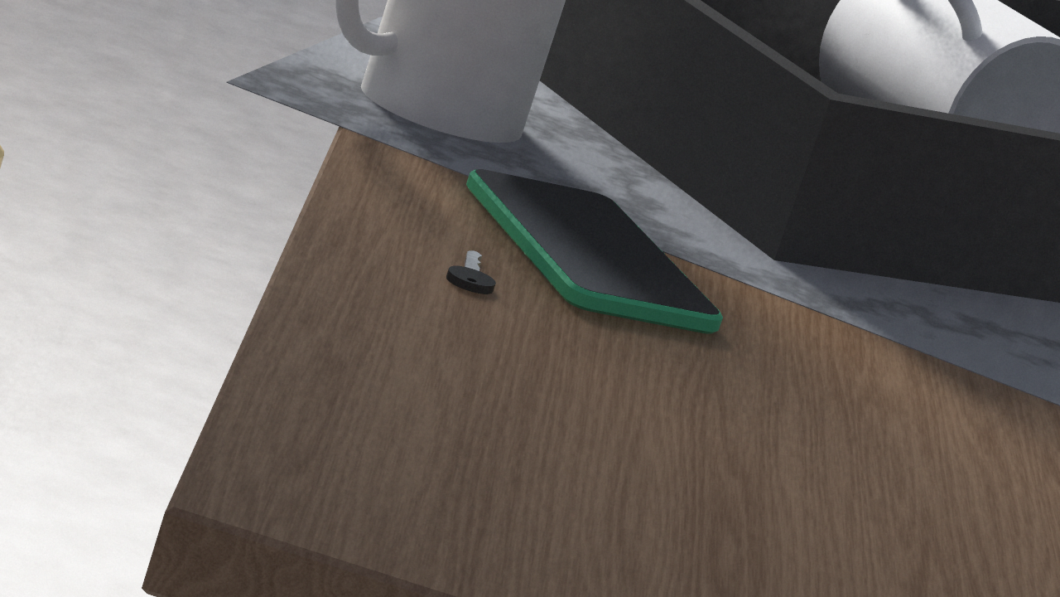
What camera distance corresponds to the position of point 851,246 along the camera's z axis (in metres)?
1.63

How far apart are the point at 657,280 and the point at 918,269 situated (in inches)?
7.84

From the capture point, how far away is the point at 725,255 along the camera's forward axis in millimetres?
1595

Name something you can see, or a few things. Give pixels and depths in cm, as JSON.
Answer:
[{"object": "phone", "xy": [593, 252], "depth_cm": 150.4}]

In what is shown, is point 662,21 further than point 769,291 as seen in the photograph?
Yes

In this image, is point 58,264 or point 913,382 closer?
point 913,382

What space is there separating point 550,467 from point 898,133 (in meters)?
0.40

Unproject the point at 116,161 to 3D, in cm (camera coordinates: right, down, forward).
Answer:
(-50.2, -16.6, 453.0)

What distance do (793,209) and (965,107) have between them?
12.54 inches

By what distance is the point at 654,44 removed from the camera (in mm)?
1710

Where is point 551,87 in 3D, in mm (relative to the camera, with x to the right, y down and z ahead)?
(10, -101, 1781)

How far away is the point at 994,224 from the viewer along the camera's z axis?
1662 mm

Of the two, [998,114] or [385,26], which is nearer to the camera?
[385,26]

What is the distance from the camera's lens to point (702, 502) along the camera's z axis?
1283 millimetres

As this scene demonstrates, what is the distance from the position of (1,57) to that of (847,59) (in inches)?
121.07

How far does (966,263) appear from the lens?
1664mm

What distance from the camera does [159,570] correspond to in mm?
1131

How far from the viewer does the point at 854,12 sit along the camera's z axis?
1.86 m
